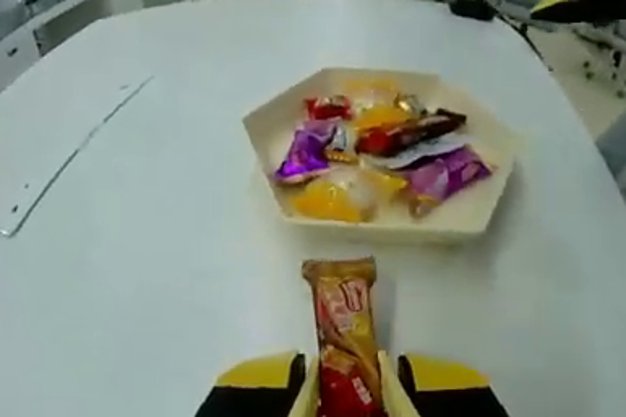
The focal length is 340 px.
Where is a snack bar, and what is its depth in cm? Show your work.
Position in the image: (346, 336)
Endpoints: (319, 347), (376, 342)
Span in the image = √((376 - 319)² + (347 - 342)²) = 57 px
True span ≈ 2.4 cm
Depth = focal length × true span / span in the image = 340 × 2.4 / 57 = 14.3 cm
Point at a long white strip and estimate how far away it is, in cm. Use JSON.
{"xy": [72, 156], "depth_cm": 28.9}
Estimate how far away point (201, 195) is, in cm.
24.9
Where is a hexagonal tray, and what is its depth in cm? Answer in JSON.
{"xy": [459, 211], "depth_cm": 22.8}
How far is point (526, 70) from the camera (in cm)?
42.2
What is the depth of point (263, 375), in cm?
9.0
